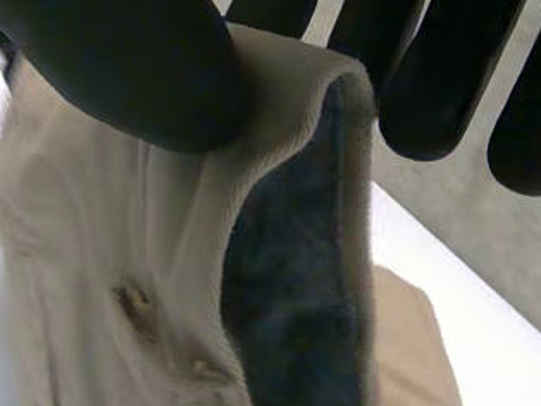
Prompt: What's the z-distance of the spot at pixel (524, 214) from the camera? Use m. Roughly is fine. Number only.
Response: 0.78

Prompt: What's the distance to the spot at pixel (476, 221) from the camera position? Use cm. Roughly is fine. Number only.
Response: 81

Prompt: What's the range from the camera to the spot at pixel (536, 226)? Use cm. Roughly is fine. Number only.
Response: 77

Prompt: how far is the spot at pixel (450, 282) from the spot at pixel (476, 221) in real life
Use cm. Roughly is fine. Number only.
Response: 10

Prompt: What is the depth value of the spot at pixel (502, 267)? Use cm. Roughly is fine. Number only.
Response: 80

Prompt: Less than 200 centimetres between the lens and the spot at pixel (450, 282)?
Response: yes

